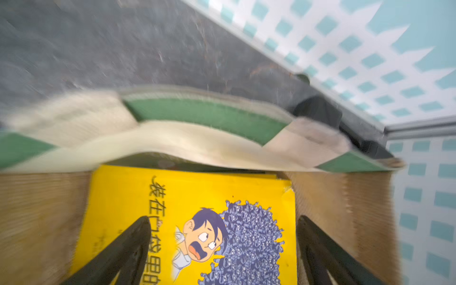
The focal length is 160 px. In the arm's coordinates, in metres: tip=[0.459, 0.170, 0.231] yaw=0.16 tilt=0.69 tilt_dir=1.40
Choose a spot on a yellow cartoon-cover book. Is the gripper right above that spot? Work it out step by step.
Yellow cartoon-cover book: pixel (138, 197)
Spot straight below the gripper: (206, 203)
Gap right in the picture ≈ -0.067 m
Gap up in the picture ≈ 0.008 m
Picture right, in the arm's axes = (cos(yaw), sin(yaw)) = (cos(0.16), sin(0.16)) = (0.987, 0.159)
Picture up, in the arm's axes = (-sin(yaw), cos(yaw)) = (-0.159, 0.987)
Move = gap right × picture right + gap up × picture up = -0.067 × (0.987, 0.159) + 0.008 × (-0.159, 0.987) = (-0.067, -0.003) m
Target = tip + move = (0.459, 0.170) + (-0.067, -0.003) = (0.392, 0.167) m
Distance to move = √((-0.067)² + (-0.003)²) = 0.067 m
Lined up (within 0.02 m)? 0.067 ≥ 0.02, so no
